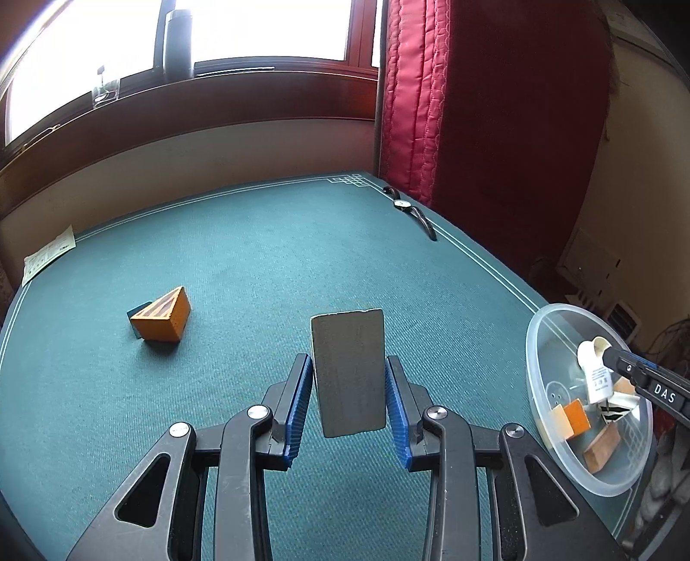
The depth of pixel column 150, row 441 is 12.8 cm.
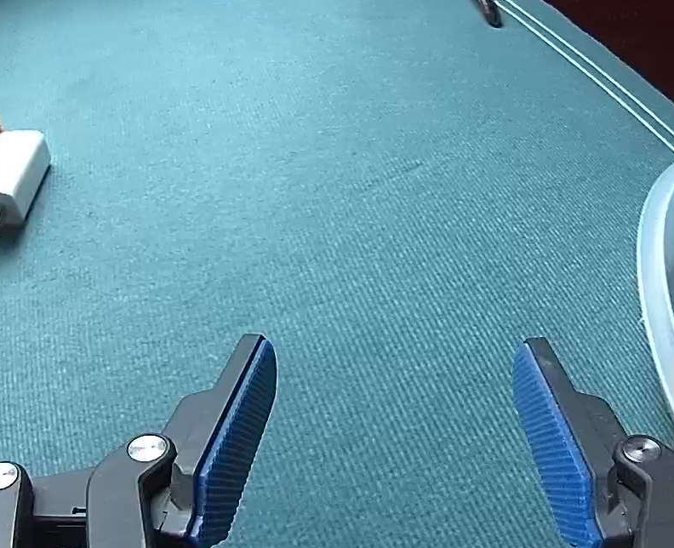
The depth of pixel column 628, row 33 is 50.0 cm.
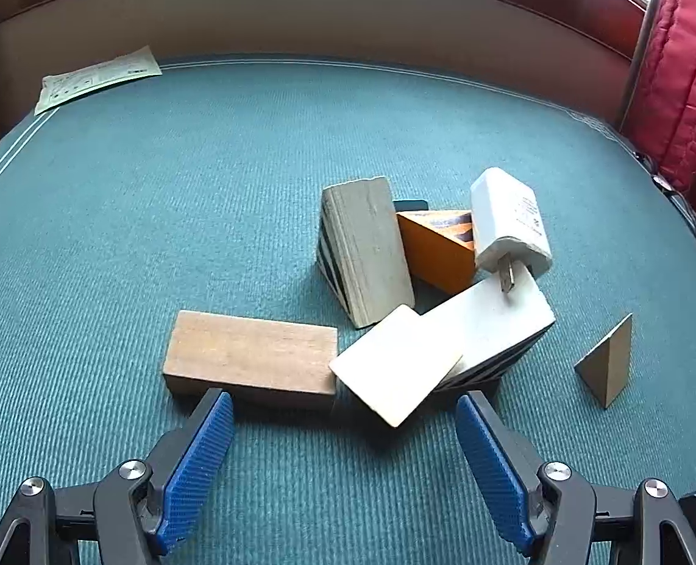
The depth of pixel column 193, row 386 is 11.7 cm.
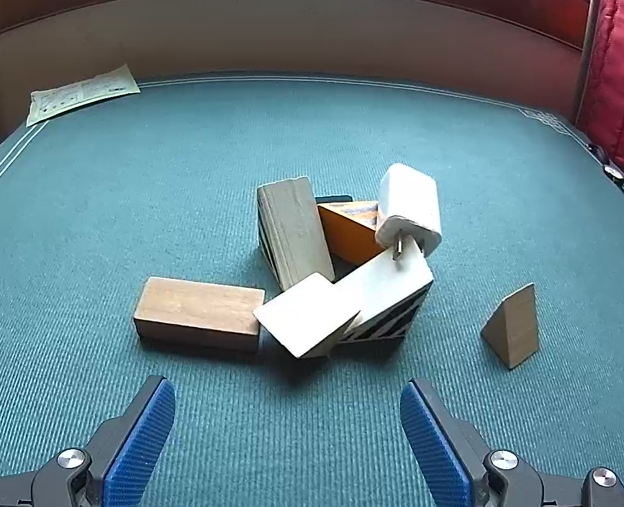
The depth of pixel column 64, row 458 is 6.2 cm.
